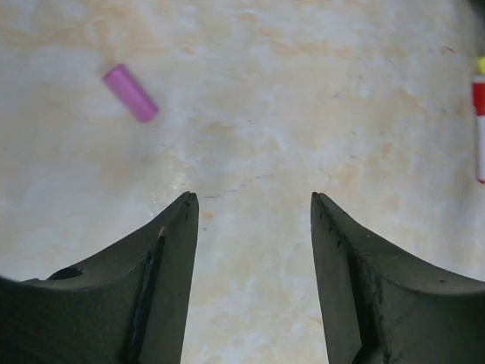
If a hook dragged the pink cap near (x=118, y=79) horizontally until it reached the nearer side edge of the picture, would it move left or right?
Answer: left
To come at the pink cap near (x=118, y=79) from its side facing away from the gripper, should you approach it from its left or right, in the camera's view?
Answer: left
